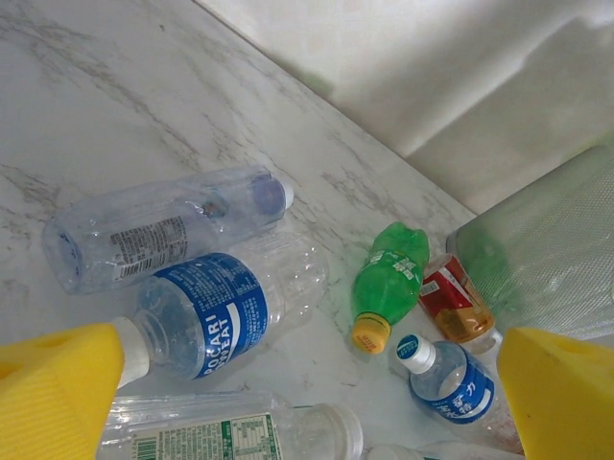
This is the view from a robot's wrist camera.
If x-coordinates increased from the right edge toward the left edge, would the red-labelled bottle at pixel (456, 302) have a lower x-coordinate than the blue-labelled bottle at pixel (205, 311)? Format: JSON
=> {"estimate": "yes"}
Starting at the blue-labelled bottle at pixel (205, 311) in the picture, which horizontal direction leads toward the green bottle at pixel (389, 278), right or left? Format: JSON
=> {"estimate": "right"}
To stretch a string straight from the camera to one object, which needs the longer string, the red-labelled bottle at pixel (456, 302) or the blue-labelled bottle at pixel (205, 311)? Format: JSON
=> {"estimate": "the red-labelled bottle"}
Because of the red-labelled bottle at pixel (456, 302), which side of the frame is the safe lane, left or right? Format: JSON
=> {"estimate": "left"}
